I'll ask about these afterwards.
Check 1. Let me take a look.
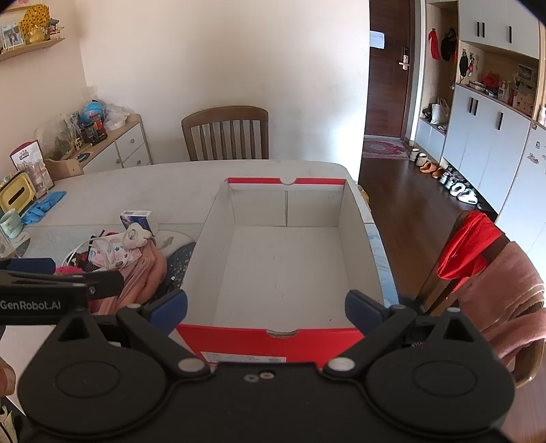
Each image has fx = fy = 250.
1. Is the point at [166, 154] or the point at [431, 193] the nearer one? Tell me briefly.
The point at [166, 154], by the look of it.
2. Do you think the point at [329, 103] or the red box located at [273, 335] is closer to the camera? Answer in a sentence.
Pretty sure it's the red box located at [273, 335].
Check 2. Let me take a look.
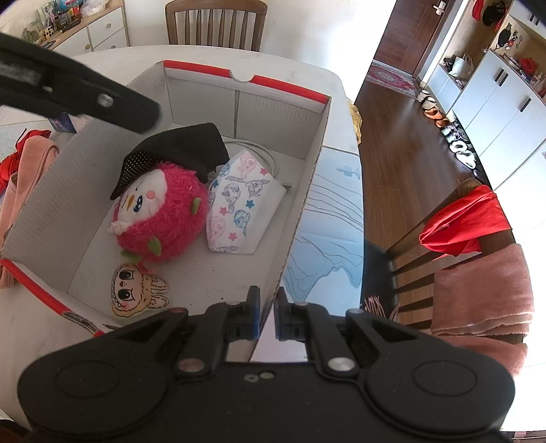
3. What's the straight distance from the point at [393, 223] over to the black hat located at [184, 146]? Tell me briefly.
About 1246 mm, straight-line.
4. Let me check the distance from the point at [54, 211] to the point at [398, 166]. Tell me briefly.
Close to 1693 mm.
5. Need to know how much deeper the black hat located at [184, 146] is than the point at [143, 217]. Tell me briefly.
40 mm more distance.
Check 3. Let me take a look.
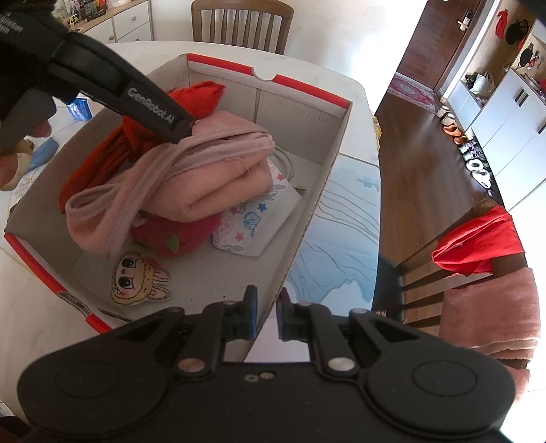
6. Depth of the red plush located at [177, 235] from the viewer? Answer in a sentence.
It's 195 mm away.
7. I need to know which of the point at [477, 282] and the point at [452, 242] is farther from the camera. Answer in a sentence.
The point at [452, 242] sits farther back.
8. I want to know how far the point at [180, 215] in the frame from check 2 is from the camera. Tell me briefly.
Roughly 188 mm.
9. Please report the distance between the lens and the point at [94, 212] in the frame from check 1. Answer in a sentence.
Its depth is about 583 mm.
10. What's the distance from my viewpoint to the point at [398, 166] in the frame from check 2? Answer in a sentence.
The point at [398, 166] in the frame from check 2 sits about 1449 mm away.
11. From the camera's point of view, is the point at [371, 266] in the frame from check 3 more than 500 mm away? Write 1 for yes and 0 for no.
0
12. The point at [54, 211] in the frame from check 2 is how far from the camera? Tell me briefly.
171 mm.
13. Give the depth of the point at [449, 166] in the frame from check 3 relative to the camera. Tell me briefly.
Approximately 1583 mm.
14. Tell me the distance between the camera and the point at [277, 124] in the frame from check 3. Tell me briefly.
Looks like 292 mm.
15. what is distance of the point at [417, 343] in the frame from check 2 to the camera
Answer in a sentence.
The depth is 60 mm.
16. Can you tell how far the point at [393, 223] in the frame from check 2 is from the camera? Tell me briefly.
1226 mm from the camera.
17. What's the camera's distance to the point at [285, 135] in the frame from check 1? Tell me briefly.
About 1346 mm from the camera.
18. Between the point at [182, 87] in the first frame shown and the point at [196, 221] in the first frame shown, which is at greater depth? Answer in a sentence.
The point at [182, 87] in the first frame shown is the more distant one.
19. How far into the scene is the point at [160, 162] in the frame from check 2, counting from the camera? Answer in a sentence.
The point at [160, 162] in the frame from check 2 sits about 205 mm away.
